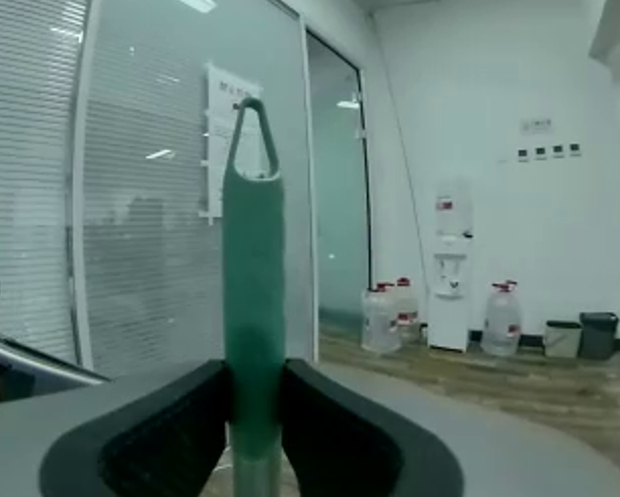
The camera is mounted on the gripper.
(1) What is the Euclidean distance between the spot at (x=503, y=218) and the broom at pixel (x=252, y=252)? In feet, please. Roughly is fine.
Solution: 9
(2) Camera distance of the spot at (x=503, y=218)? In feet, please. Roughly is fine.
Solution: 7
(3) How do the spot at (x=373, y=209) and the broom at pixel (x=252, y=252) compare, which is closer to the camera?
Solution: broom at pixel (x=252, y=252)
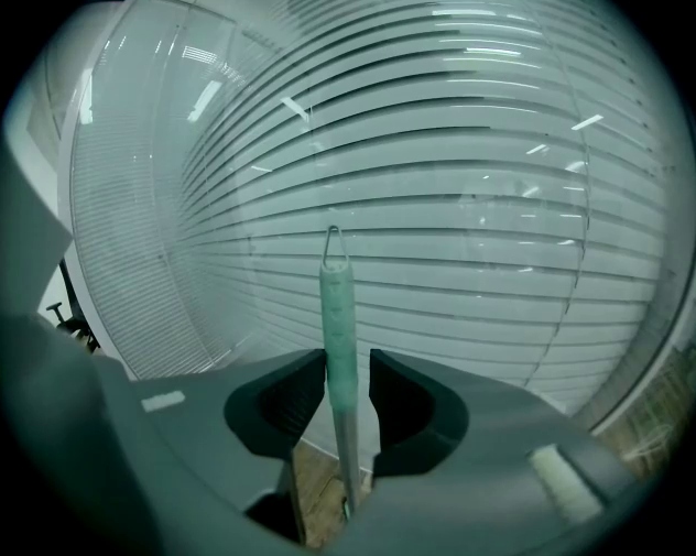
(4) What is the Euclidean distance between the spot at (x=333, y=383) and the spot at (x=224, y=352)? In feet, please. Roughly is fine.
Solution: 2
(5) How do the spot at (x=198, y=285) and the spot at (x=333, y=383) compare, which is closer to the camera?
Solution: spot at (x=333, y=383)
